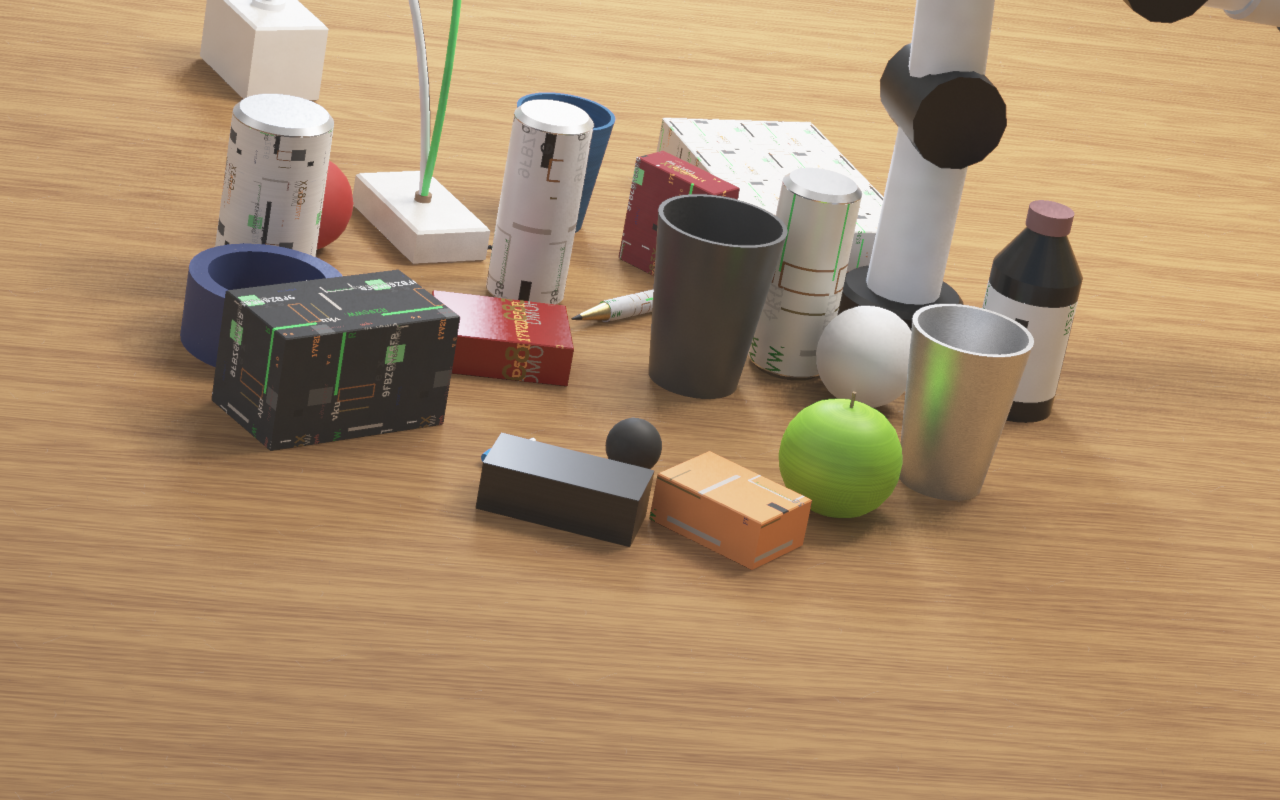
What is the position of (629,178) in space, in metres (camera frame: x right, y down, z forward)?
(-0.008, -0.164, 2.721)

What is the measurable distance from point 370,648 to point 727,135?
30.58 inches

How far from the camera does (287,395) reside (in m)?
2.202

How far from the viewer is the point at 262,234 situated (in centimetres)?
238.9

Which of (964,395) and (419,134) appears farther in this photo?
(419,134)

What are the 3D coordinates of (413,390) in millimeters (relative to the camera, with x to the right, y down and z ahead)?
(-139, -6, 2260)

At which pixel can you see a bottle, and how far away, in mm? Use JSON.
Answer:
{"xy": [1038, 301], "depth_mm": 2402}

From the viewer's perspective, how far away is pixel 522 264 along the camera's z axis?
245.1 centimetres

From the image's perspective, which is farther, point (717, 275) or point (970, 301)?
point (970, 301)

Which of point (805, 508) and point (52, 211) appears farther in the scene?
point (52, 211)

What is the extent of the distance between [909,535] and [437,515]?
0.297m

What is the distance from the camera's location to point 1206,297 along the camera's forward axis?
2699 millimetres

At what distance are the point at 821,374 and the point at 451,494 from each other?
31.4 cm

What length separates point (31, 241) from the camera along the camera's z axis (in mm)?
2435

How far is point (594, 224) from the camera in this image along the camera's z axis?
262.8 cm

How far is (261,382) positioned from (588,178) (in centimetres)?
44.3

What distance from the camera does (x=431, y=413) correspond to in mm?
2277

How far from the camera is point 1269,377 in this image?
258.2cm
